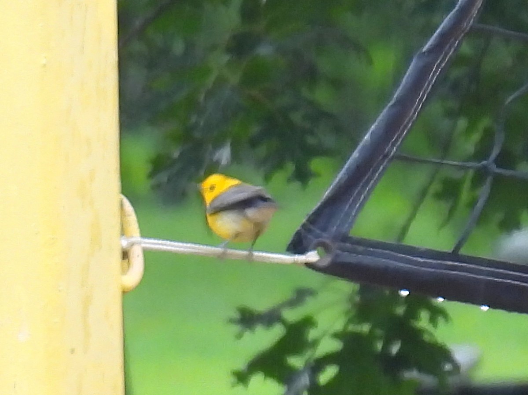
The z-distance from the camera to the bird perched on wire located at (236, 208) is 5 ft.
